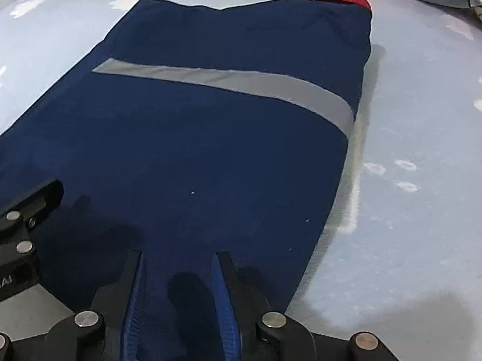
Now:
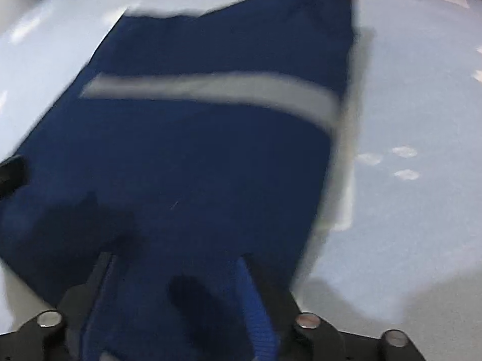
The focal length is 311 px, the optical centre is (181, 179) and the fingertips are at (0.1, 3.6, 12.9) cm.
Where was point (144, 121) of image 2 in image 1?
[162, 107]
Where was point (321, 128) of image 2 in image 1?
[341, 131]
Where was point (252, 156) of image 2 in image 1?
[272, 152]
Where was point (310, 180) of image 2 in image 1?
[325, 180]
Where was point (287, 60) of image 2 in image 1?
[305, 65]
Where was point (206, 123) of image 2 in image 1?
[227, 116]
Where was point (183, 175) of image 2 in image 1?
[201, 165]
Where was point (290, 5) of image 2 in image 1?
[310, 13]
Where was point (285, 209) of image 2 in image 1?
[302, 205]
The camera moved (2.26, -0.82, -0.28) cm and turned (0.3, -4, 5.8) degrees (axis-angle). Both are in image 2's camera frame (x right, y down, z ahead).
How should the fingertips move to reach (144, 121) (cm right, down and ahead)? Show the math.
In image 1: (162, 107)
Lens distortion: small
Corrected for the turn = (162, 107) rotated by (-0.3, 4, -5.8) degrees = (177, 110)
Disparity in x = 177 - 144 = 33 px
Pixels from centre = 177 - 181 = -4 px
Depth = (focal length · move right - pixels from centre · move ahead) / disparity = (311 · 2.26 - (-4) · (-0.28)) / 33 = (702.86 - 1.12) / 33 = 701.74 / 33 = 21.3 cm
Right of the camera = (x - centre x) · depth / focal length = (144 - 181) · 21.3 / 311 = -2.5 cm
Down from the camera = (y - centre y) · depth / focal length = (121 - 179) · 21.3 / 311 = -4.0 cm
From the fingertips = (right, down, depth) - fingertips = (-2.5, -4.0, 21.3) - (0.1, 3.6, 12.9) = (-2.6, -7.6, 8.4) cm
If I closed now, would that point be between the fingertips? no
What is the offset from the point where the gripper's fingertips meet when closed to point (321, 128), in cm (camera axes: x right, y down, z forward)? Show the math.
In image 1: (341, 131)
Lens distortion: too large to triangulate
Depth ≈ 17.1 cm
Right of the camera ≈ 8.4 cm
Down from the camera ≈ -3.0 cm
From the fingertips = (right, down, depth) - fingertips = (8.4, -3.0, 17.1) - (0.1, 3.6, 12.9) = (8.3, -6.6, 4.2) cm
If I closed now, would that point be between the fingertips? no
